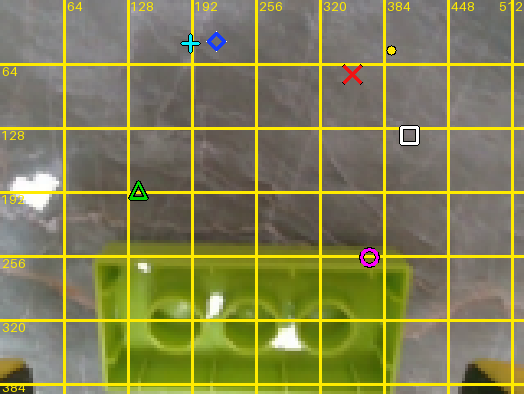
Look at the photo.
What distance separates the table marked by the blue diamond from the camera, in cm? roughly 9.4 centimeters
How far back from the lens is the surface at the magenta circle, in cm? roughly 10.0 centimeters
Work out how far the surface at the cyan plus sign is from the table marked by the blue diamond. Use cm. roughly 0.5 centimeters
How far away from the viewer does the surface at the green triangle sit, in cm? roughly 10.2 centimeters
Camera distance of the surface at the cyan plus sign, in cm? roughly 9.4 centimeters
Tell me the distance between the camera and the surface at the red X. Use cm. roughly 9.6 centimeters
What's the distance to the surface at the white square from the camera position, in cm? roughly 10.0 centimeters
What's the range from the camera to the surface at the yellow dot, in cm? roughly 9.5 centimeters
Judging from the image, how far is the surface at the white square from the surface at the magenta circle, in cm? roughly 2.7 centimeters
